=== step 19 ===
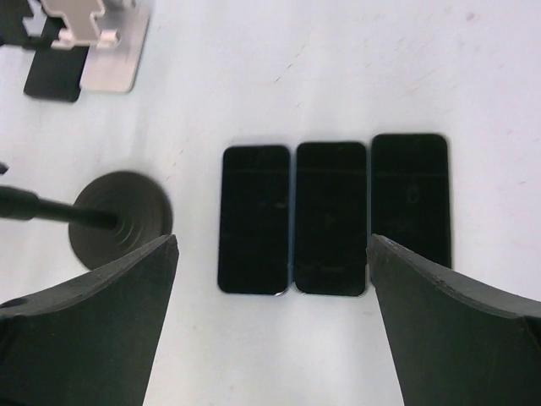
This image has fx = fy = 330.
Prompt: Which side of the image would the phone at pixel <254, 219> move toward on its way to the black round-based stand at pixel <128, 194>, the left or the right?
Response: left

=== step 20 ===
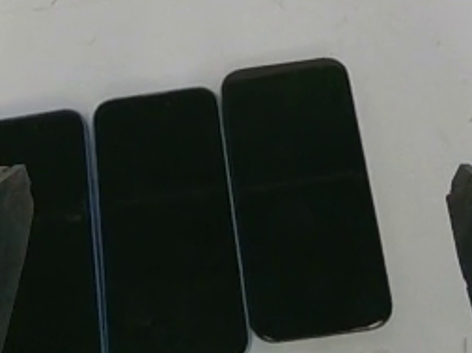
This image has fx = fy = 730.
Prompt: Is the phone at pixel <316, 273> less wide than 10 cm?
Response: yes

